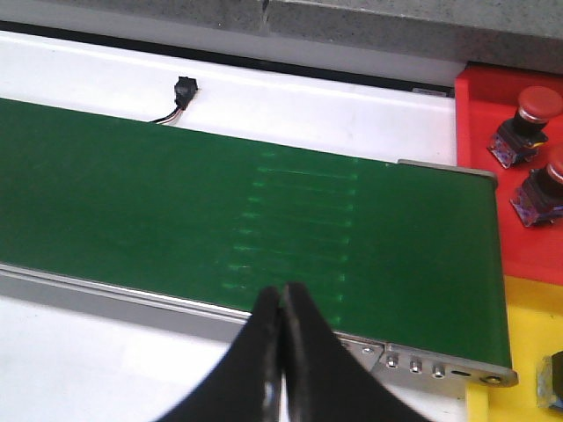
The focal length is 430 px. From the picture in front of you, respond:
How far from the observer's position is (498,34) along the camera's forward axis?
42.0cm

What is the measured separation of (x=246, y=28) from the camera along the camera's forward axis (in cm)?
48.2

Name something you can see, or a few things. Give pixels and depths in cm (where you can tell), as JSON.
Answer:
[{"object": "yellow tray", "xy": [519, 352], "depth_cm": 33.2}, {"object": "green belt", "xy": [221, 212], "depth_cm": 32.6}, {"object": "button", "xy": [553, 379]}, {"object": "red tray", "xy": [479, 115], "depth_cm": 48.1}]

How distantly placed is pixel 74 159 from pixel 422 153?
331mm

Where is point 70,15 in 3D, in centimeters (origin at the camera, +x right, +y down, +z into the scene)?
(-26.7, -23.3, 54.3)

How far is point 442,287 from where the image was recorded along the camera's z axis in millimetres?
292

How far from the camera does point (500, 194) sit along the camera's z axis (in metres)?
0.417

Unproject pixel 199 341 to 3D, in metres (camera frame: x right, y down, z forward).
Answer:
(-0.067, 0.110, 0.339)

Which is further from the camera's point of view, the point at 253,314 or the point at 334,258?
the point at 334,258

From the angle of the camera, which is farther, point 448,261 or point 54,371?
point 54,371

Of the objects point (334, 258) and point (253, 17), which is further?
point (253, 17)

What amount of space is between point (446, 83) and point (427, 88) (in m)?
0.021

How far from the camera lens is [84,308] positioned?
34.3 centimetres

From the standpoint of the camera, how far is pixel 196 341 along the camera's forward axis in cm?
33.9

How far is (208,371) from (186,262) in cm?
9.0

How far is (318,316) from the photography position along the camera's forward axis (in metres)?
0.094

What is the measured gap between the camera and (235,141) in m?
0.366

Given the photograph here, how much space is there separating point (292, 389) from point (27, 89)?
53.2 centimetres
